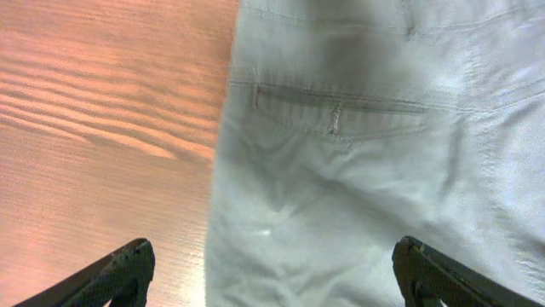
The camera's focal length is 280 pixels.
Along the approach direction, how far is the grey cloth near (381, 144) past the fingertips? In cm, please. Roughly is fine. Answer: approx. 13 cm
State whether the grey cloth appears left or right of the gripper. Answer: right
